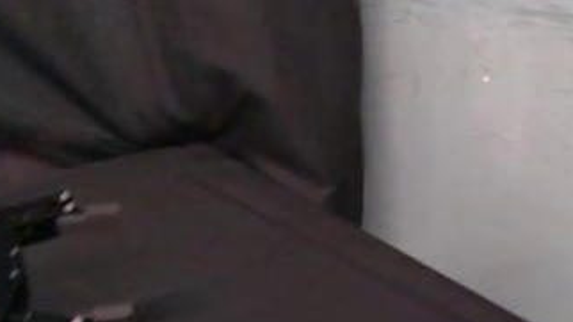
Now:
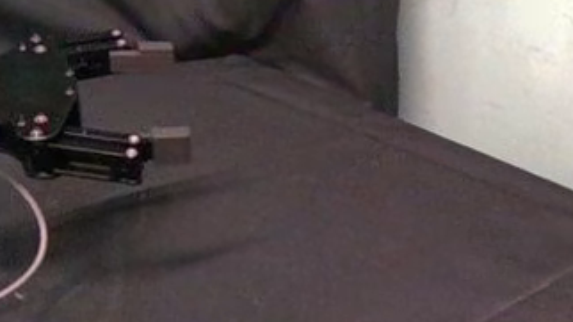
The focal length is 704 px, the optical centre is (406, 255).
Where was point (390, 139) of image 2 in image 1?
[346, 252]
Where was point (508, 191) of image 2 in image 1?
[454, 316]
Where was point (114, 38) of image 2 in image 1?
[62, 202]
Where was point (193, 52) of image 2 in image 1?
[154, 141]
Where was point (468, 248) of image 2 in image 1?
out of view
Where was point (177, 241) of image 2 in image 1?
out of view
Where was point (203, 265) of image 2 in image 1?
out of view
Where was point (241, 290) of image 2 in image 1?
out of view
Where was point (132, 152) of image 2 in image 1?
out of view
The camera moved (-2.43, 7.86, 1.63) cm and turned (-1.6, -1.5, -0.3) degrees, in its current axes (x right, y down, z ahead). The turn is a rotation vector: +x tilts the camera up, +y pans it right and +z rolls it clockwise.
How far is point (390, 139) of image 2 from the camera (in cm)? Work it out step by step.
In image 1: (346, 252)
Lens distortion: small
Without the rotation = (346, 252) rotated by (1.6, 1.5, 0.3) degrees = (365, 232)
Shift in y = 232 − 139 = 93 px
Pixels from centre = 232 − 255 = -23 px
Depth = (focal length × move down − pixels from centre × move ahead) / shift = (704 × 7.86 − (-23) × 1.63) / 93 = (5533.44 − (-37.49)) / 93 = 5570.93 / 93 = 59.9 cm
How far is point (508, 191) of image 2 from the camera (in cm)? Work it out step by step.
In image 1: (454, 316)
Lens distortion: small
Without the rotation = (454, 316) rotated by (1.6, 1.5, 0.3) degrees = (472, 297)
Shift in y = 297 − 191 = 106 px
Pixels from centre = 297 − 255 = 42 px
Depth = (focal length × move down − pixels from centre × move ahead) / shift = (704 × 7.86 − 42 × 1.63) / 106 = (5533.44 − 68.46) / 106 = 5464.98 / 106 = 51.6 cm
